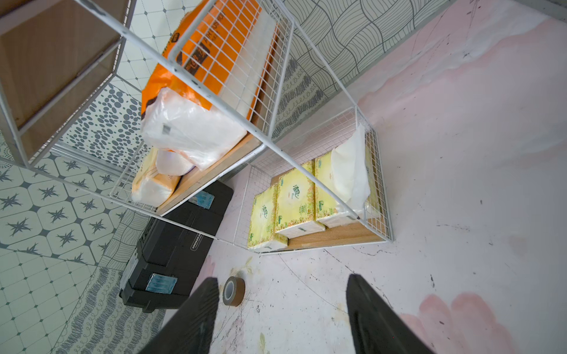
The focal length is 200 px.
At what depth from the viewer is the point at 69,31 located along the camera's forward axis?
0.183 m

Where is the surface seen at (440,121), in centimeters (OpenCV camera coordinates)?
(24.5, -8.1, 31.2)

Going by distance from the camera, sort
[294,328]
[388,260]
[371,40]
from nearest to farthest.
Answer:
[388,260] < [294,328] < [371,40]

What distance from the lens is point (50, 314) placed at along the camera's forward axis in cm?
57.5

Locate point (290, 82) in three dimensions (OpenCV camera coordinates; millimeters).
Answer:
(18, -245, 547)

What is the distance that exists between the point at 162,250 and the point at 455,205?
0.691 meters

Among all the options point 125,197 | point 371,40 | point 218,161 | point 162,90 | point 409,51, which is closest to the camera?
point 162,90

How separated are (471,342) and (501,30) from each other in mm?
402

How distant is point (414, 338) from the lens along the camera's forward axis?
62 millimetres

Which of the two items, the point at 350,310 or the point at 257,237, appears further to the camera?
the point at 257,237

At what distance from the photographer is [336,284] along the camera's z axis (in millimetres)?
325

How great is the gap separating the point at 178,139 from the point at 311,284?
31.5 cm

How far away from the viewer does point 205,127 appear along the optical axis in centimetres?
14.5

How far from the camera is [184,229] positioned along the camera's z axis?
62.5 cm

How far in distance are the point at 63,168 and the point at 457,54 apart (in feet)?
3.889

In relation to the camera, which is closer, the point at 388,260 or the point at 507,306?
the point at 507,306

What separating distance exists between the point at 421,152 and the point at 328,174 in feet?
0.479

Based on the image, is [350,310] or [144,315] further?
[144,315]

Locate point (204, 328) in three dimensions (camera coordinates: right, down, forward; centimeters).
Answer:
(-3.2, 5.7, 8.0)

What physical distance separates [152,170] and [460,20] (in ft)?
1.871

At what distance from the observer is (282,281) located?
0.406 meters

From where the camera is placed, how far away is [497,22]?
312mm

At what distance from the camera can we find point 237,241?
1.928ft
